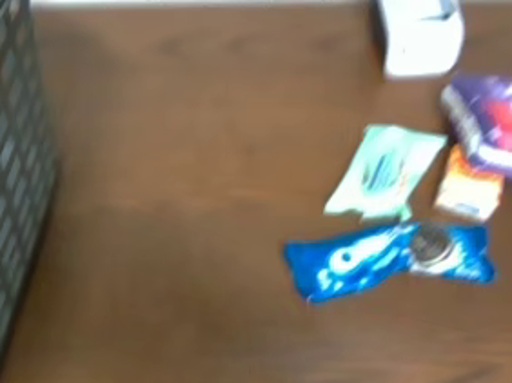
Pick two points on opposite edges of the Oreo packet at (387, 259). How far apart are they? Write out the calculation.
True size ≈ 18.3 cm
Edge pixels: (291, 271), (486, 247)
Size in pixels = √((486 - 291)² + (271 - 247)²) = 196 px
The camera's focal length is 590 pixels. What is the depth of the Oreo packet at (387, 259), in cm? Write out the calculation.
Distance from the camera = focal length · true size / size in pixels = 590 · 18.3 / 196 = 55.1 cm
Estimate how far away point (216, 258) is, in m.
0.551
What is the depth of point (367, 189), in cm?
58.4
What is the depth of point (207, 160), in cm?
62.4
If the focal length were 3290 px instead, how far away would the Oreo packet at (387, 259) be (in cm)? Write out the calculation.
Distance from the camera = focal length · true size / size in pixels = 3290 · 18.3 / 196 = 307.2 cm
